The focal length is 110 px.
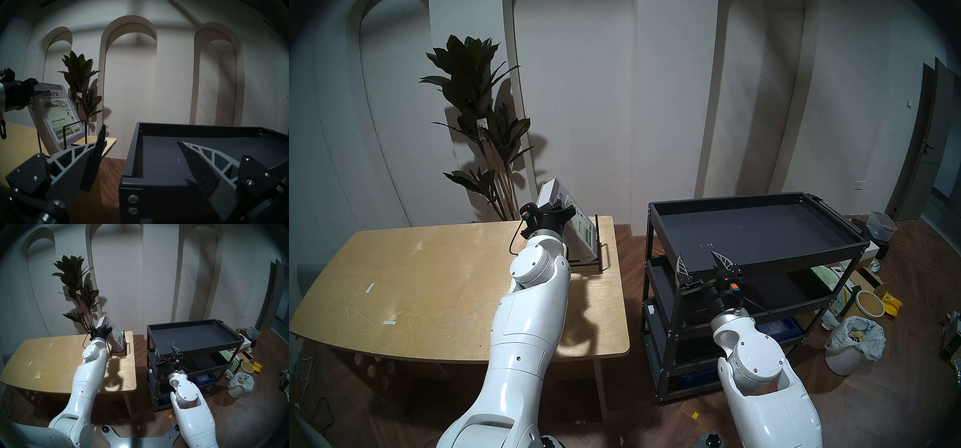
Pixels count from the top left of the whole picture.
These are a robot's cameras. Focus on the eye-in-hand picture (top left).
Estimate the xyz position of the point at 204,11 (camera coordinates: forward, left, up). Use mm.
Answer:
(1293, -922, 1487)

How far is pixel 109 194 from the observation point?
100.6 centimetres

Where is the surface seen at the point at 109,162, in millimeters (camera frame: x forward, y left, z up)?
(1603, 508, -774)

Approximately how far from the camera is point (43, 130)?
262 millimetres

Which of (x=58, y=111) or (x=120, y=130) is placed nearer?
(x=58, y=111)

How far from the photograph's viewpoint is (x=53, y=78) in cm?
173.6

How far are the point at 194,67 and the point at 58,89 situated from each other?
67.04 inches

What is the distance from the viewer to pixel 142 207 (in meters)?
0.116

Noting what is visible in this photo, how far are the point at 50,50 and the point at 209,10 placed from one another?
9.234 feet

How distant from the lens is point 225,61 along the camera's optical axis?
4.935ft

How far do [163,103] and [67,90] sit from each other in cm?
158.4

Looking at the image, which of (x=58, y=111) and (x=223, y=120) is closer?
(x=58, y=111)

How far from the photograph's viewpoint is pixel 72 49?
1487 mm

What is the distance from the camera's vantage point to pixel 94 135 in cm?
157.7

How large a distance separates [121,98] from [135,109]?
0.283 m

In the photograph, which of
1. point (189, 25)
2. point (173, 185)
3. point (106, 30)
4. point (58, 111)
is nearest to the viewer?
point (173, 185)

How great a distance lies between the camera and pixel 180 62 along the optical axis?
1390 mm
